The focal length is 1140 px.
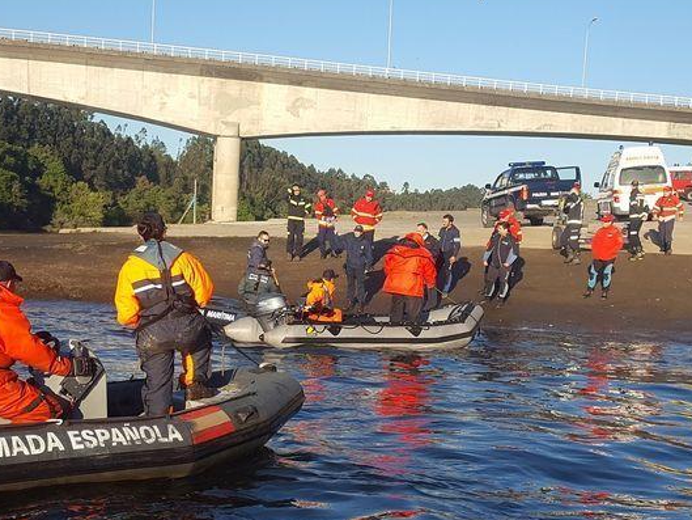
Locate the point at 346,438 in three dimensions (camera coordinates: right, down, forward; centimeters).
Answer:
(0, 177, 1128)

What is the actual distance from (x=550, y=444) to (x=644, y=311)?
11504 millimetres

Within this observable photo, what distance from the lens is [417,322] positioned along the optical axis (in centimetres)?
1731

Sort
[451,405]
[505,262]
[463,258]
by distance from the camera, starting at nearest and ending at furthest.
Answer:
[451,405] < [505,262] < [463,258]

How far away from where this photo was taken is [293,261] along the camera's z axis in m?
27.0

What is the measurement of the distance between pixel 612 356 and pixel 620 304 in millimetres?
5086

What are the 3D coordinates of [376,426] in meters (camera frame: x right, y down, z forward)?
(0.32, 1.75, 11.91)

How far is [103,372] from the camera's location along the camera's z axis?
9302mm

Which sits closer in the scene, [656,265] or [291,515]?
[291,515]

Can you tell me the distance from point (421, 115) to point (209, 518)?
48.5 m

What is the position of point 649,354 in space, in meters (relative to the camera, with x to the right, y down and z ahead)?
(4.85, 1.51, 18.14)

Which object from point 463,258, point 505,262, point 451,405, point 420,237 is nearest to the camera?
point 451,405

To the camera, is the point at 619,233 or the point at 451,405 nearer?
the point at 451,405

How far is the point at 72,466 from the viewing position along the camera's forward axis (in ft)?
27.7

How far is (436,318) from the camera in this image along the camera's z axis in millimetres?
18015

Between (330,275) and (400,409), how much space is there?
901 cm

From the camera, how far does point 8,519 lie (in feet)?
26.2

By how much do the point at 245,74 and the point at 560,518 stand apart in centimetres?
4565

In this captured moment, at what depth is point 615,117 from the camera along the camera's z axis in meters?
58.9

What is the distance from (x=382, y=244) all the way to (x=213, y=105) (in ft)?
83.5

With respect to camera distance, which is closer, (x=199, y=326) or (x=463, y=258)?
(x=199, y=326)

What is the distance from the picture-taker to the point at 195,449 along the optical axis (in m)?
9.03

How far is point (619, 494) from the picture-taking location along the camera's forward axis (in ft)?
30.6
